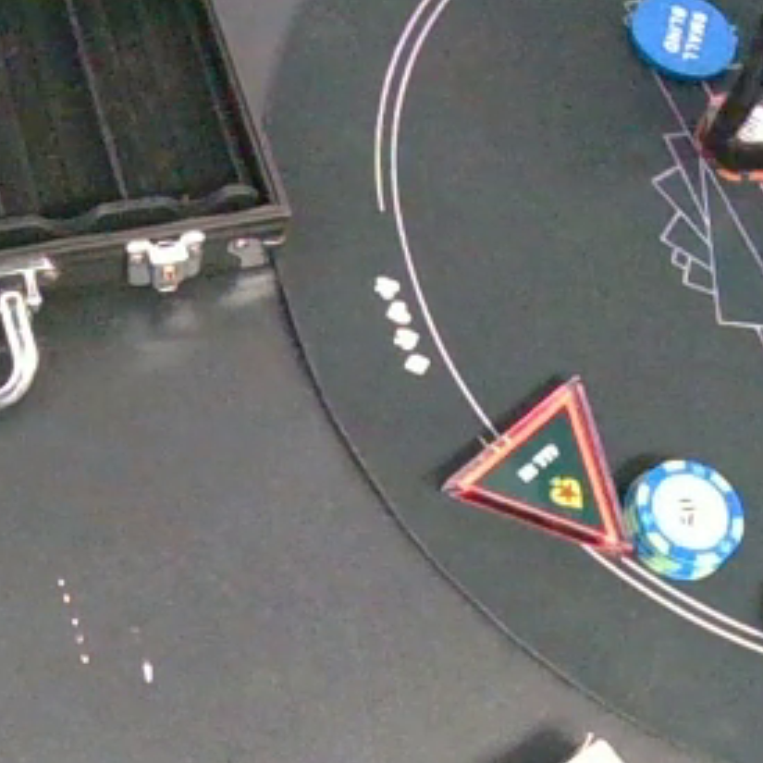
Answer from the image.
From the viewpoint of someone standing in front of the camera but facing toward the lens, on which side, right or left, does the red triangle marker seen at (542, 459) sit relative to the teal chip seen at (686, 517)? right
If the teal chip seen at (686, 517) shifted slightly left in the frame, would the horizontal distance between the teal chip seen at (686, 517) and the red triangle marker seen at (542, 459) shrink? yes
